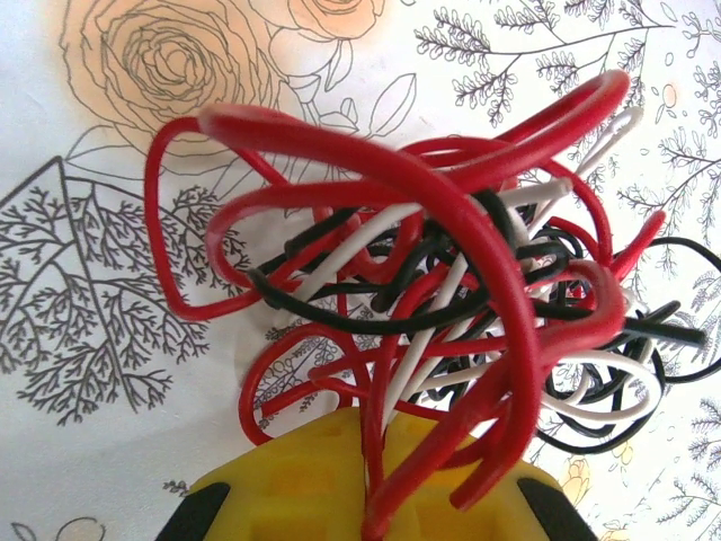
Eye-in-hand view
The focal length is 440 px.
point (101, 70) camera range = 79mm
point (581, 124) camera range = 45mm
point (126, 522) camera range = 82mm
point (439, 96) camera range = 114mm
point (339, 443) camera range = 75mm
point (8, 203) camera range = 73mm
